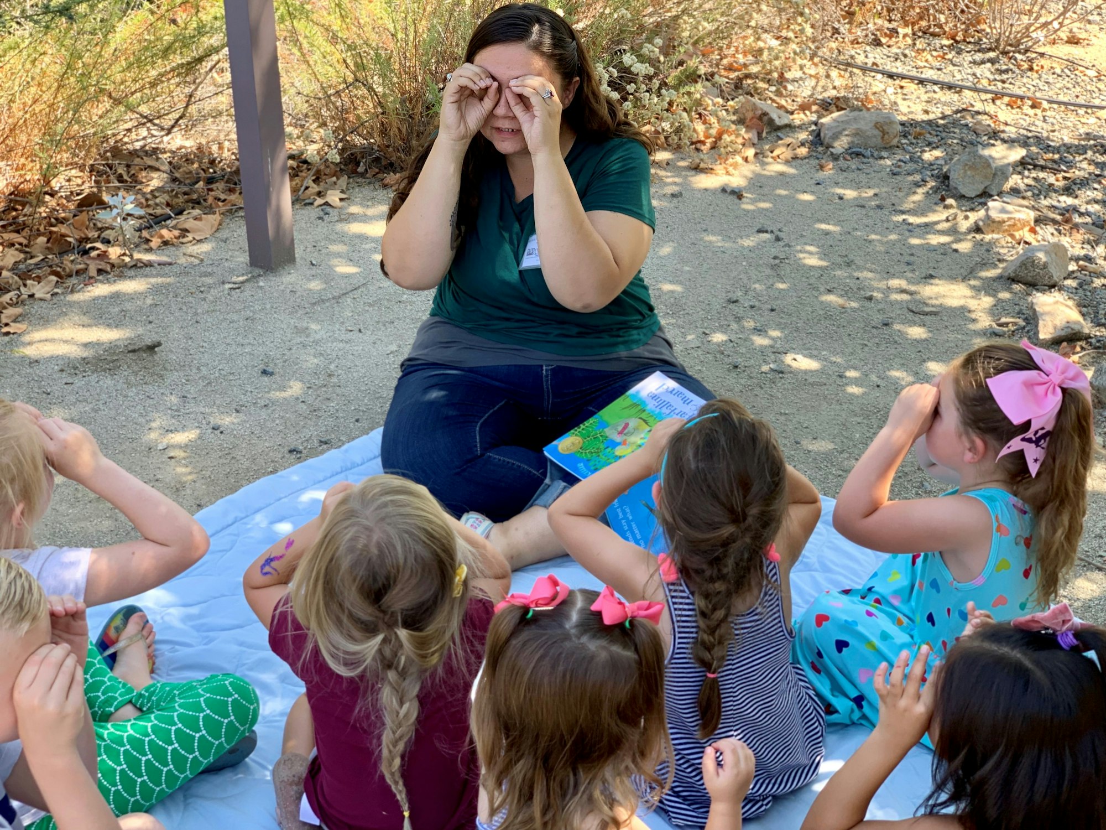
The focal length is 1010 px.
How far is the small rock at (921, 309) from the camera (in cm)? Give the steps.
Opposite edges: (907, 306), (939, 313)
Physical span: about 14.9 cm
Span in the image = sqrt((939 - 907)^2 + (313 - 306)^2) = 33 px
Distance from the camera = focal length * physical span / span in the image = 1010 * 14.9 / 33 = 456.0 cm
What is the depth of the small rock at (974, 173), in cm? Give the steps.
Opposite edges: (971, 149), (971, 197)
Physical span: about 25.8 cm
Span in the image = 197 - 149 = 48 px
Distance from the camera = focal length * physical span / span in the image = 1010 * 25.8 / 48 = 542.9 cm
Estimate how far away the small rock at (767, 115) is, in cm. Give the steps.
Opposite edges: (738, 105), (791, 124)
Physical span: about 34.9 cm
Span in the image = sqrt((791 - 738)^2 + (124 - 105)^2) = 56 px
Distance from the camera = focal length * physical span / span in the image = 1010 * 34.9 / 56 = 629.4 cm
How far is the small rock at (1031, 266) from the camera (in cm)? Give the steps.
Opposite edges: (1002, 270), (1068, 269)
Physical span: about 29.8 cm
Span in the image = sqrt((1068 - 1002)^2 + (270 - 269)^2) = 66 px
Distance from the camera = focal length * physical span / span in the image = 1010 * 29.8 / 66 = 456.0 cm
